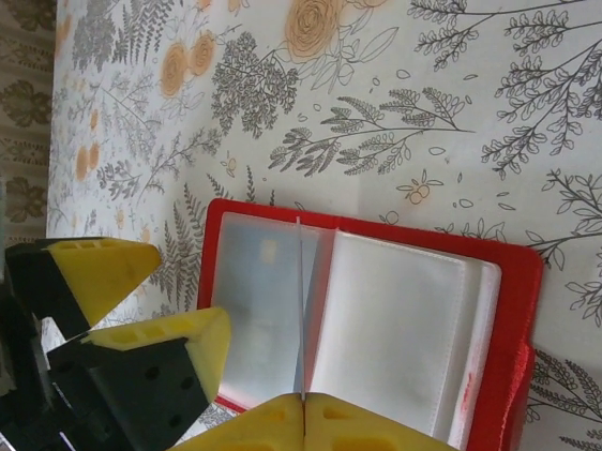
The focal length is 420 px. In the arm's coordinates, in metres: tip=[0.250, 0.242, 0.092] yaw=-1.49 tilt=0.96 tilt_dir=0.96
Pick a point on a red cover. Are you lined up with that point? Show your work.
Red cover: pixel (501, 402)
Spot straight below the gripper: (459, 374)
Offset right in the image: about 0.011 m
Offset up in the image: about -0.008 m
Image right, in the arm's axes = (cos(yaw), sin(yaw)) = (cos(-1.49), sin(-1.49)) = (0.081, -0.997)
Image up, in the arm's axes = (-sin(yaw), cos(yaw)) = (0.997, 0.081)
Move = offset right * image right + offset up * image up = 0.011 * (0.081, -0.997) + (-0.008) * (0.997, 0.081) = (-0.007, -0.012) m
Goal = tip + move = (0.250, 0.242) + (-0.007, -0.012) = (0.243, 0.230) m
Length of the move = sqrt((-0.007)^2 + (-0.012)^2) = 0.014 m
Lined up (within 0.02 m)? 0.014 < 0.02, so yes
